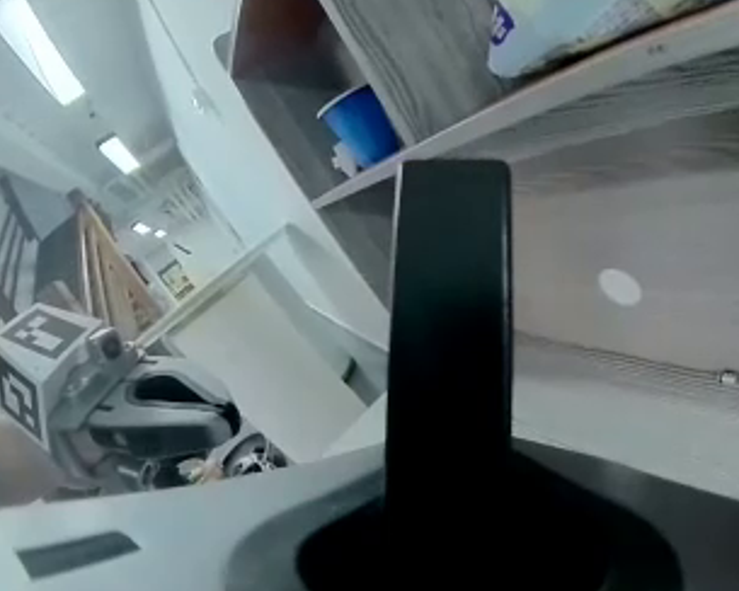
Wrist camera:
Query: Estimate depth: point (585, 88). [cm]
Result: 10.9 centimetres.
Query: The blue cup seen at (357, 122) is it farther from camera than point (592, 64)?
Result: Yes.
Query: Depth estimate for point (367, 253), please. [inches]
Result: 22.2 inches.
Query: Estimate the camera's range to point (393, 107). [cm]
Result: 22.3 centimetres.
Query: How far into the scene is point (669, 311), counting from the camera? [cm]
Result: 28.3 centimetres.
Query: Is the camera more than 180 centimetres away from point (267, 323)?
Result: No.
